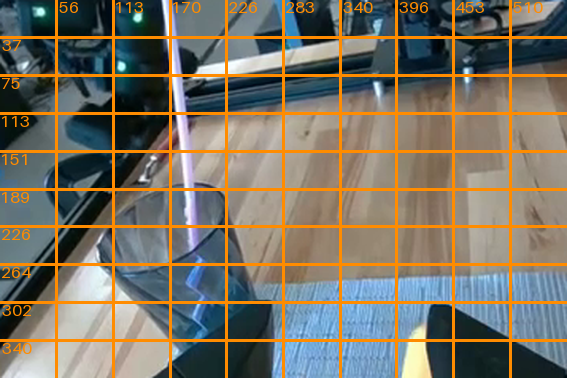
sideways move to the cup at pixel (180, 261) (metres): left by 0.094
